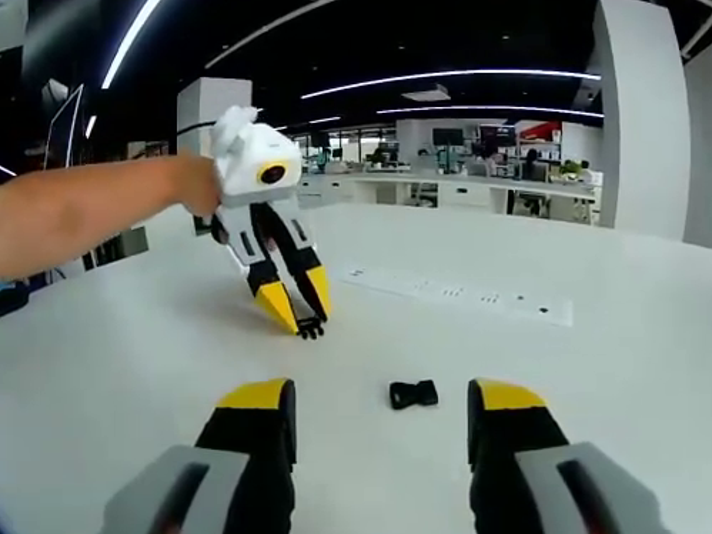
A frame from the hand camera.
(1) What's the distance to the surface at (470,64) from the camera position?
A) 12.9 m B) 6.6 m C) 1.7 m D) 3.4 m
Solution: D
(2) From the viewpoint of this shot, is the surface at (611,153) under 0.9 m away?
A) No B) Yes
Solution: A
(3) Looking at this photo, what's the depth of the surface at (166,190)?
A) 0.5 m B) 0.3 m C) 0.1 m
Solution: B
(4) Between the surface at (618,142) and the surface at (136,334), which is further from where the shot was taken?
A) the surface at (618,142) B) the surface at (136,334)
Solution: A
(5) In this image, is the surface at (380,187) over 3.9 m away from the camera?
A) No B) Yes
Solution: A
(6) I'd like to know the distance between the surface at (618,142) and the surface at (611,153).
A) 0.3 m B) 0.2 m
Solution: B
